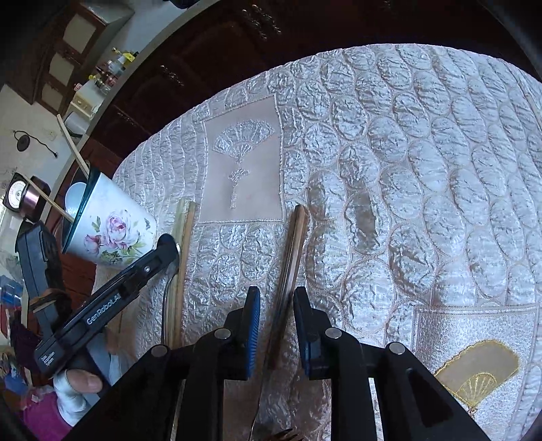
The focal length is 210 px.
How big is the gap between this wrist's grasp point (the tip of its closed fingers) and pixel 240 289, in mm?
35

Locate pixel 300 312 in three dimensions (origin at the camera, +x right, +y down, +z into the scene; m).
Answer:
(0.014, 0.035, 0.097)

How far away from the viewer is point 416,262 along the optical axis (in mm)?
101

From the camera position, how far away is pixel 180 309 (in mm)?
175

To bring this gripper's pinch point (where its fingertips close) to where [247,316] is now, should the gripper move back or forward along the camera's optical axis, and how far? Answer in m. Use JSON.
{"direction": "back", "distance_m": 0.036}

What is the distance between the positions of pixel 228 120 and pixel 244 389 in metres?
0.26

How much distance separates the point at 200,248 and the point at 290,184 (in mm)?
101

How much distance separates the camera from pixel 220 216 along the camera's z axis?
19.1 cm

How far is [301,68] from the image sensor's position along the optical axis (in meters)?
0.15

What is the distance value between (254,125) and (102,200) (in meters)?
0.19

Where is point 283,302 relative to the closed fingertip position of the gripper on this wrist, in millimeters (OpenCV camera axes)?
(6, 2, 0)

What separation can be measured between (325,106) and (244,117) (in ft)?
0.28

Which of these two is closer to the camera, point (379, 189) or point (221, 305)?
point (379, 189)

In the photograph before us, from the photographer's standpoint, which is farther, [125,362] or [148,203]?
[148,203]

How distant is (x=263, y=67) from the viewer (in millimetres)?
571

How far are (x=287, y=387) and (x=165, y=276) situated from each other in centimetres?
16.5

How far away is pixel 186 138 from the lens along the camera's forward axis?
9.27 inches

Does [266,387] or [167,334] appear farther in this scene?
[167,334]

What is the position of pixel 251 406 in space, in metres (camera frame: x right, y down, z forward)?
(-0.015, 0.116, 0.113)

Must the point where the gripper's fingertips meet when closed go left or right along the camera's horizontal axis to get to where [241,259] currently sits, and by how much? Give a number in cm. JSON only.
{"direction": "left", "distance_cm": 2.6}

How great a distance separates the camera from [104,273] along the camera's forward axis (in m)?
0.31

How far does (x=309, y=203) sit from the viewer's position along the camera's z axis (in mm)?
150

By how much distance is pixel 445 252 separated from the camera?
3.65 inches

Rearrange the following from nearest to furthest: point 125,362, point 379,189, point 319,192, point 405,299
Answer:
point 405,299
point 379,189
point 319,192
point 125,362

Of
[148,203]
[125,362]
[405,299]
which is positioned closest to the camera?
[405,299]

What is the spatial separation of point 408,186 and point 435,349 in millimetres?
104

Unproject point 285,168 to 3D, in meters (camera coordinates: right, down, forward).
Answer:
(0.010, -0.061, 0.169)
